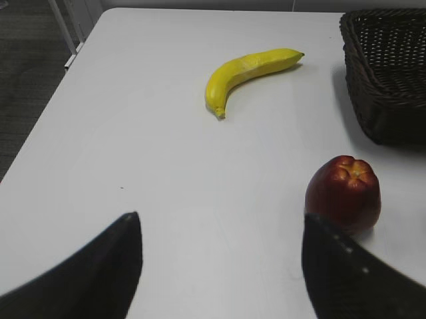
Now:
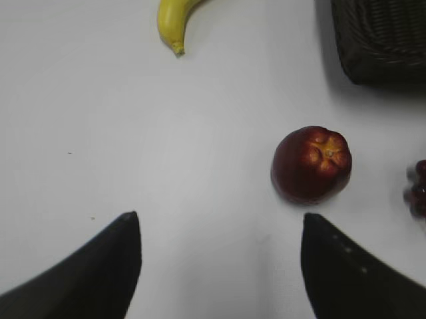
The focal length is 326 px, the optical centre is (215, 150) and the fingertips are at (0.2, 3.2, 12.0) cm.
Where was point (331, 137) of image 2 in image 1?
[356, 162]
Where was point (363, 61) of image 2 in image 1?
[380, 115]
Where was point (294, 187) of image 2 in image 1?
[326, 209]
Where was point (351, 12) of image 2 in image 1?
[361, 72]
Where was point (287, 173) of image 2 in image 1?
[319, 194]
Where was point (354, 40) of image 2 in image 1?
[368, 91]
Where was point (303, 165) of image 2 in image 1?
[333, 184]
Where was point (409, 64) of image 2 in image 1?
[417, 106]
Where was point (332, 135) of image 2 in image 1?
[357, 161]
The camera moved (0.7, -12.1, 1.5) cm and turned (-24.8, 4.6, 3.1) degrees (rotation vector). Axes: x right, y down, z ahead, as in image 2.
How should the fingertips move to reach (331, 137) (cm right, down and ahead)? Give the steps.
In image 1: (356, 162)
Lens distortion: small
With the camera's turn undone = (356, 162) rotated by (24.8, -4.6, -3.1) degrees = (333, 8)
Disparity in y = 8 - 137 = -129 px
Pixels from centre = 8 - 150 = -142 px
Depth = (focal length * move down - pixels from centre * move ahead) / disparity = (326 * (-12.1) - (-142) * 1.5) / (-129) = (-3944.6 - (-213)) / (-129) = -3731.6 / (-129) = 28.9 cm
Right of the camera = (x - centre x) * depth / focal length = (331 - 215) * 28.9 / 326 = 10.3 cm
Down from the camera = (y - centre y) * depth / focal length = (137 - 150) * 28.9 / 326 = -1.2 cm
From the fingertips = (right, down, depth) - fingertips = (10.3, -1.2, 28.9) - (0.2, 3.2, 12.0) = (10.1, -4.4, 16.9) cm
Between the fingers? no
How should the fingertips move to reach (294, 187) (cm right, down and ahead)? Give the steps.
In image 1: (326, 209)
Lens distortion: small
With the camera's turn undone = (326, 209) rotated by (24.8, -4.6, -3.1) degrees = (298, 60)
Disparity in y = 60 - 187 = -127 px
Pixels from centre = 60 - 150 = -90 px
Depth = (focal length * move down - pixels from centre * move ahead) / disparity = (326 * (-12.1) - (-90) * 1.5) / (-127) = (-3944.6 - (-135)) / (-127) = -3809.6 / (-127) = 30.0 cm
Right of the camera = (x - centre x) * depth / focal length = (294 - 215) * 30.0 / 326 = 7.3 cm
Down from the camera = (y - centre y) * depth / focal length = (187 - 150) * 30.0 / 326 = 3.4 cm
From the fingertips = (right, down, depth) - fingertips = (7.3, 3.4, 30.0) - (0.2, 3.2, 12.0) = (7.1, 0.2, 18.0) cm
Between the fingers? no
